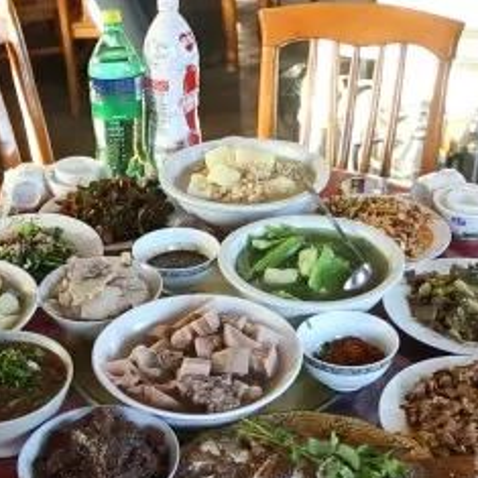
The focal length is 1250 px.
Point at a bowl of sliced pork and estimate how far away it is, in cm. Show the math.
Location: (198, 359)
Endpoints: (92, 361), (302, 356)
Size in the image = sqrt((302 - 92)^2 + (361 - 356)^2) = 210 px
Physical size: about 24.5 cm
Depth = focal length * physical size / size in the image = 1250 * 24.5 / 210 = 145.8 cm
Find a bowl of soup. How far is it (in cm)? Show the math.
Location: (310, 265)
Endpoints: (216, 261), (405, 267)
Size in the image = sqrt((405 - 216)^2 + (267 - 261)^2) = 189 px
Physical size: about 24.6 cm
Depth = focal length * physical size / size in the image = 1250 * 24.6 / 189 = 162.7 cm
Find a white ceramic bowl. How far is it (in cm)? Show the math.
Location: (171, 312)
Endpoints: (94, 346), (300, 359)
Size in the image = sqrt((300 - 94)^2 + (359 - 346)^2) = 206 px
Physical size: about 25.1 cm
Depth = focal length * physical size / size in the image = 1250 * 25.1 / 206 = 152.3 cm
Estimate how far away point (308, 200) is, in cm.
178.7
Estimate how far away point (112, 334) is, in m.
1.511
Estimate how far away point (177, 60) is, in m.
1.931
